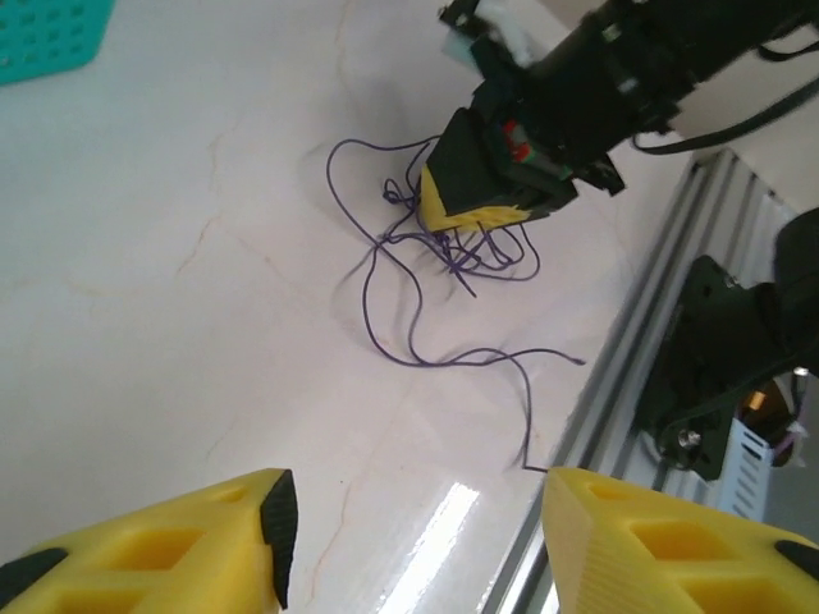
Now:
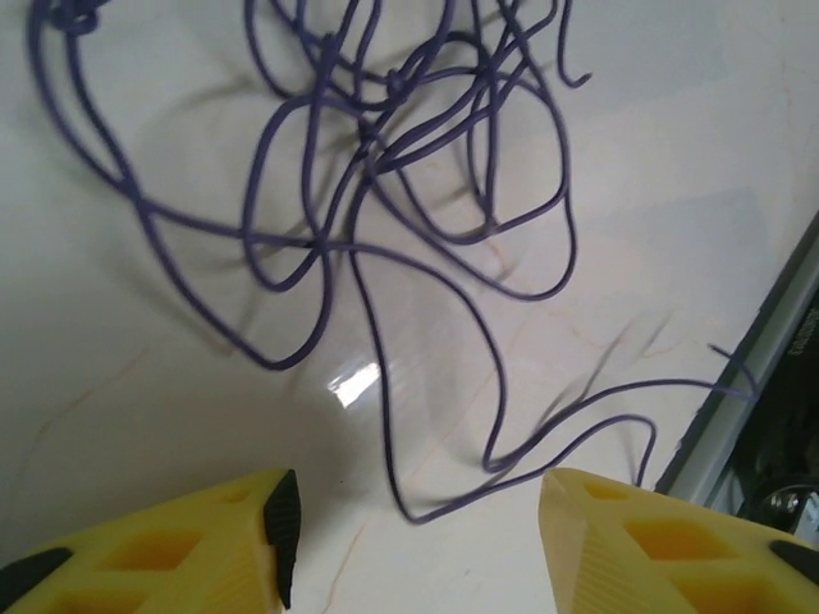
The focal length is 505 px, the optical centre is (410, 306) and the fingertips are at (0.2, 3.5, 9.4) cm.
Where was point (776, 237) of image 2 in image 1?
[613, 276]
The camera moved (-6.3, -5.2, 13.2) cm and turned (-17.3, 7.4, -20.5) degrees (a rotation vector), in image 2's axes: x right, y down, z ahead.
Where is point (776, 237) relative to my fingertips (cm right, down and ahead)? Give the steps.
In image 1: (613, 276)
Lens distortion: small
Without the rotation = (613, 276) rotated by (17.3, -7.4, 20.5) degrees = (573, 187)
Disparity in x = 573 - 776 = -203 px
Pixels from centre = 573 - 410 = 163 px
Depth = (focal length × move right - pixels from centre × move ahead) / disparity = (505 × (-6.3) - 163 × 13.2) / (-203) = (-3181.5 - 2151.6) / (-203) = -5333.1 / (-203) = 26.3 cm
Right of the camera ≈ 19.3 cm
Down from the camera ≈ -3.6 cm
Offset = (right, down, depth) - fingertips = (19.3, -3.6, 26.3) - (0.2, 3.5, 9.4) = (19.1, -7.1, 16.9) cm
Between the fingers? no
